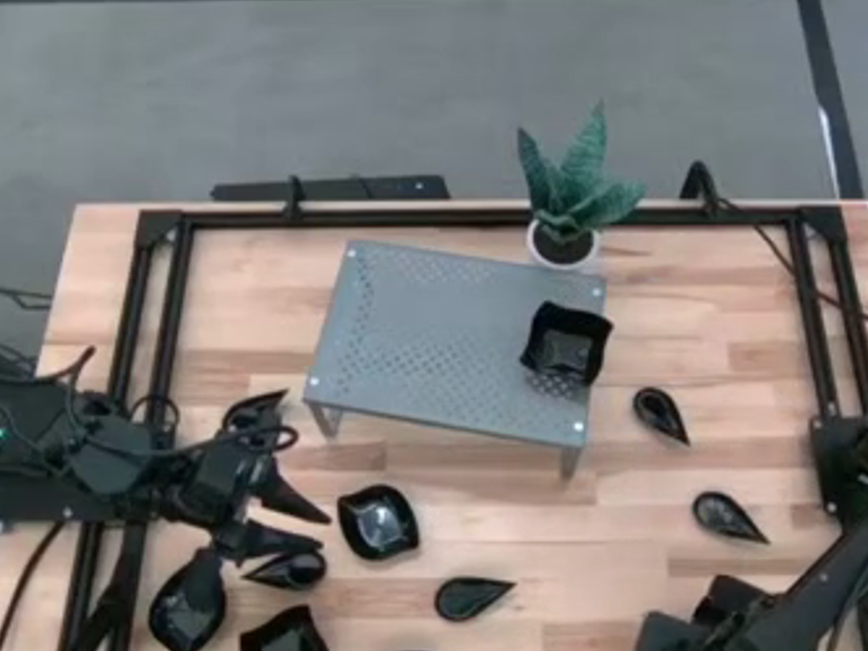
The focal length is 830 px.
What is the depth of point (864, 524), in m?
0.641
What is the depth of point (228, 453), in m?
0.708
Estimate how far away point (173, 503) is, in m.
0.737
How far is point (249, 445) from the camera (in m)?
0.789
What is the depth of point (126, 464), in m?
0.666
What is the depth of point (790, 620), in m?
0.667
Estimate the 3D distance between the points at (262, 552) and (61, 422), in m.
0.213
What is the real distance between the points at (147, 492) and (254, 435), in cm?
10.4
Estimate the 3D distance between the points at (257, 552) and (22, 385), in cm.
25.9
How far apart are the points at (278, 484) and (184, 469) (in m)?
0.084
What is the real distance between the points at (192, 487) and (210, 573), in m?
0.074
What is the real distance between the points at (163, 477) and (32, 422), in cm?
12.5
